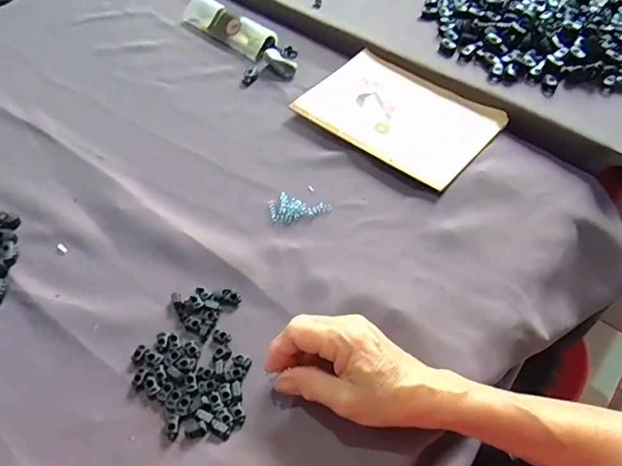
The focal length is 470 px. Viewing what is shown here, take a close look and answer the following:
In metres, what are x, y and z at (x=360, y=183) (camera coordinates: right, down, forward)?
(0.053, -0.052, 0.495)

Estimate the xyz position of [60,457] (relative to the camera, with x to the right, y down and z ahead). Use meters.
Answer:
(-0.178, 0.160, 0.350)

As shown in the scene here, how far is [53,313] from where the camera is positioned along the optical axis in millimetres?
421

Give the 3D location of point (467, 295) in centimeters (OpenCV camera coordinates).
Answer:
(13.8, 5.5, 40.6)

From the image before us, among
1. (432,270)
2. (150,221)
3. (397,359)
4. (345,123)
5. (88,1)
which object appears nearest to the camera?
(397,359)

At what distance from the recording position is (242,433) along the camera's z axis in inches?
13.62

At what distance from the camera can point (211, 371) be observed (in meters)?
0.38

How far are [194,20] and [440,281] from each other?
0.54 metres

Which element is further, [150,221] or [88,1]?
[88,1]

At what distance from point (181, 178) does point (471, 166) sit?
30.6 centimetres

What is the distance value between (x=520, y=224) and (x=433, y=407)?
0.714 ft

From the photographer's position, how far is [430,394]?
0.32m

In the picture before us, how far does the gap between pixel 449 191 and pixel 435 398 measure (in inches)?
9.00

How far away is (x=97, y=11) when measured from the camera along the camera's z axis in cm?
73.8

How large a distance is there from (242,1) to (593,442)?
28.50 inches

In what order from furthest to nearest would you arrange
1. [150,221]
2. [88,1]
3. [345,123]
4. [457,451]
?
[88,1] → [345,123] → [150,221] → [457,451]

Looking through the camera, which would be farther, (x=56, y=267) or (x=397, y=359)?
(x=56, y=267)

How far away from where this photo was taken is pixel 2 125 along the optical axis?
1.918 feet

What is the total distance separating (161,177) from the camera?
51.2 centimetres

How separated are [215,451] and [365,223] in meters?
0.24

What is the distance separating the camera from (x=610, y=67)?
52.9cm

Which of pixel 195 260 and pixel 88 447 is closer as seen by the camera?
pixel 88 447

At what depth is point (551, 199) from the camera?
0.46 metres
